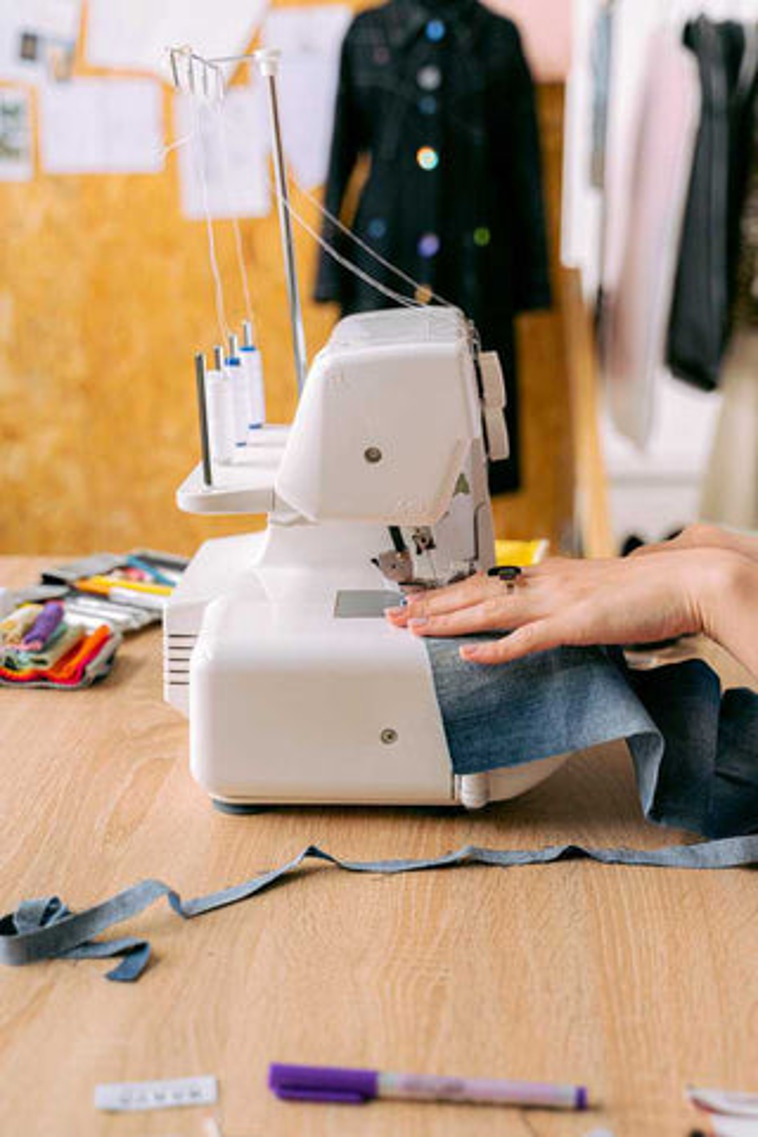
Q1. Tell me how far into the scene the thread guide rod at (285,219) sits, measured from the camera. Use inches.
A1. Close to 86.8 in.

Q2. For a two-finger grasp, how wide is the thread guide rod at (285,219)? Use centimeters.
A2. Just about 0.7 cm.

